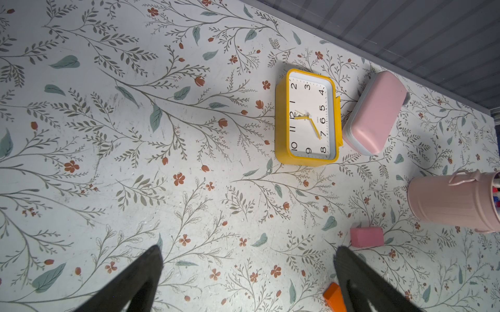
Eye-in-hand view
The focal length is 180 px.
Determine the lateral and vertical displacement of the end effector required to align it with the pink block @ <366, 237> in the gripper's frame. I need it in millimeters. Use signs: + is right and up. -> (204, -168)
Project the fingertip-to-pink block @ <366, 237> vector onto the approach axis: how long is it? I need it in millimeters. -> 150
